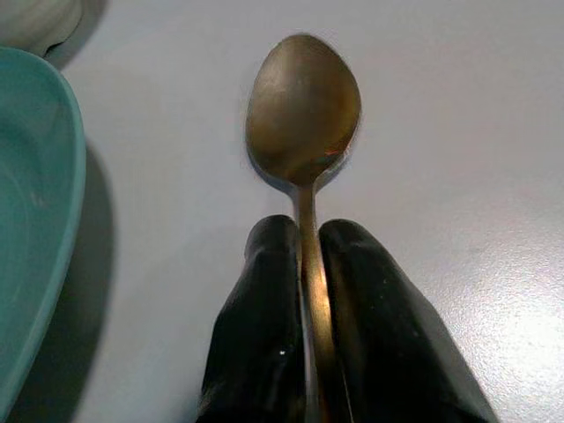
### What's the distance from my viewpoint to the gold spoon seen at <303, 114>?
approx. 12.0 centimeters

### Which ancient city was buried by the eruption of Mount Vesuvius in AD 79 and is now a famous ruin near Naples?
The Roman city of Pompeii was buried by that eruption.

### Which sits further from the lens, the spot at <437, 94> or the spot at <122, 80>?
the spot at <122, 80>

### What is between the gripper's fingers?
The handle of a metal spoon

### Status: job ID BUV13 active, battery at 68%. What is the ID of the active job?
The job ID is BUV13.

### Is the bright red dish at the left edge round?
It's rounded, but teal, not red.

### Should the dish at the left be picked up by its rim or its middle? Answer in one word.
Rim

### Compare the depth of the spot at <334, 330> and the spot at <219, 270>. Which is farther?
the spot at <219, 270>

